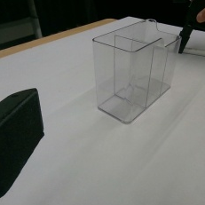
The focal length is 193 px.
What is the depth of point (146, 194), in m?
0.18
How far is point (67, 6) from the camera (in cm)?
215.4
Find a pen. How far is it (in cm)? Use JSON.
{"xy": [203, 52], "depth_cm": 43.1}
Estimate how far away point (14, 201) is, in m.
0.18
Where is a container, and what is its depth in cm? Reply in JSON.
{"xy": [134, 74], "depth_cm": 21.5}
